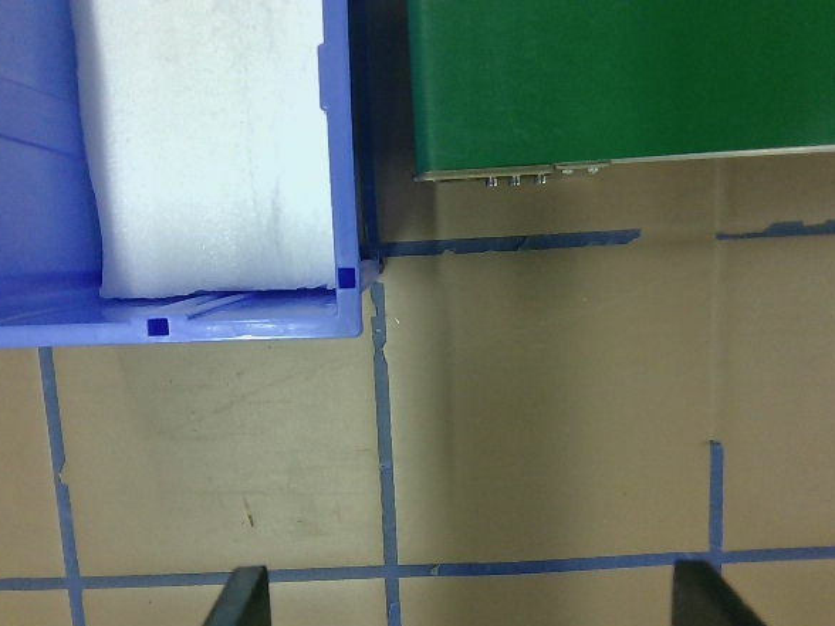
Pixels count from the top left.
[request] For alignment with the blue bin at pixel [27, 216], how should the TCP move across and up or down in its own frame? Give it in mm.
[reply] left: 230 mm, up: 104 mm
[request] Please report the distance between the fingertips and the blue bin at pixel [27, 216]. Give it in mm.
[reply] ~334 mm
